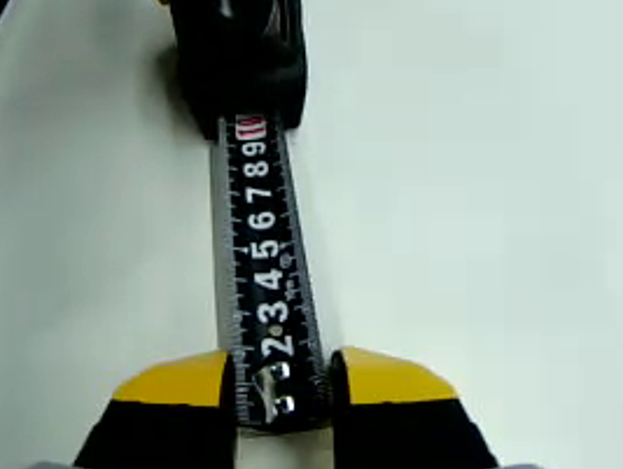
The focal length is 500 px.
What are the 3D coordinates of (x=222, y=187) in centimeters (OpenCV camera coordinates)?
(-2.8, -1.5, 15.6)

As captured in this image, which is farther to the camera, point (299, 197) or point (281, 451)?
point (299, 197)

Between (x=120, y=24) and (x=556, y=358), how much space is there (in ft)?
0.800

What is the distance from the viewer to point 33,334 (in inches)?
5.47

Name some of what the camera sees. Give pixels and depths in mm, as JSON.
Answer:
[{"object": "case", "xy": [236, 24], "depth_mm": 140}]

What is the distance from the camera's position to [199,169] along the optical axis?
0.571 feet

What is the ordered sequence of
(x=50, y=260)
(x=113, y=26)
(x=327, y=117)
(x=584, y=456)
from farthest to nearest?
(x=113, y=26)
(x=327, y=117)
(x=50, y=260)
(x=584, y=456)

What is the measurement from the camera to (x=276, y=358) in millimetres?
129

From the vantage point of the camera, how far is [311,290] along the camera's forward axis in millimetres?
141

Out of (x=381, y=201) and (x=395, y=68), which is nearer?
(x=381, y=201)

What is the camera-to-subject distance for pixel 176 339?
14.1 centimetres

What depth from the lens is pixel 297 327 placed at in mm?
134

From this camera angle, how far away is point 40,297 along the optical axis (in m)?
0.146

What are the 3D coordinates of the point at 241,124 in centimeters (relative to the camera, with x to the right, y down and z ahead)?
(-2.5, -3.8, 16.8)

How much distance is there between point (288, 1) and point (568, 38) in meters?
0.160

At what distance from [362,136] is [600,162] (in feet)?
0.323

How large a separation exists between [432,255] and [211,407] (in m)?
0.093

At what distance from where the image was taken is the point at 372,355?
0.355 ft
